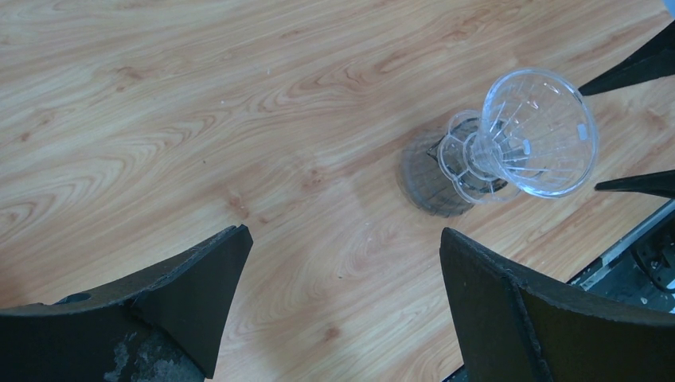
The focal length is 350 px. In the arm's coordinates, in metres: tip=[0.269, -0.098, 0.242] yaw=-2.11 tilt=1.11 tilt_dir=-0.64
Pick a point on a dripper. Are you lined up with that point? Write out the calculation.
Dripper: at (537, 131)
Where the gripper would land if it went straight down: (296, 252)
Gap right in the image ≈ 0.200 m
Gap up in the image ≈ 0.107 m
Image right, in the arm's axes = (cos(yaw), sin(yaw)) = (cos(-2.11), sin(-2.11)) = (-0.513, -0.858)
Image up, in the arm's axes = (-sin(yaw), cos(yaw)) = (0.858, -0.513)
Move = gap right * image right + gap up * image up = 0.200 * (-0.513, -0.858) + 0.107 * (0.858, -0.513) = (-0.011, -0.226) m
Target = tip + move = (0.269, -0.098) + (-0.011, -0.226) = (0.258, -0.324) m
Distance to move = sqrt((-0.011)^2 + (-0.226)^2) = 0.226 m
Lined up (within 0.02 m)? 0.226 >= 0.02, so no
